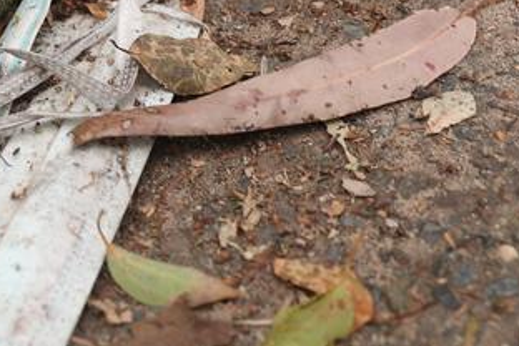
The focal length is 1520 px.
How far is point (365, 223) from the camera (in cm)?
64.5
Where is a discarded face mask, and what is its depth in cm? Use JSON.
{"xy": [15, 220], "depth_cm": 64.0}
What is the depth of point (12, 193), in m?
0.65
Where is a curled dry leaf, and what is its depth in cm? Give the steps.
Pixel: (310, 85)
Edges: (77, 142), (473, 39)
Size in pixels = sqrt((473 - 77)^2 + (142 - 39)^2) = 409 px
Physical size ≈ 18.4 cm
Distance from the camera = focal length * physical size / size in pixels = 1520 * 18.4 / 409 = 68.4 cm
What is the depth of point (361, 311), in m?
0.61
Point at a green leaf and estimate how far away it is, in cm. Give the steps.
Pixel: (163, 280)
Edges: (108, 266), (237, 296)
Size in pixels = sqrt((237 - 108)^2 + (296 - 266)^2) = 132 px
Physical size ≈ 5.5 cm
Distance from the camera = focal length * physical size / size in pixels = 1520 * 5.5 / 132 = 63.3 cm
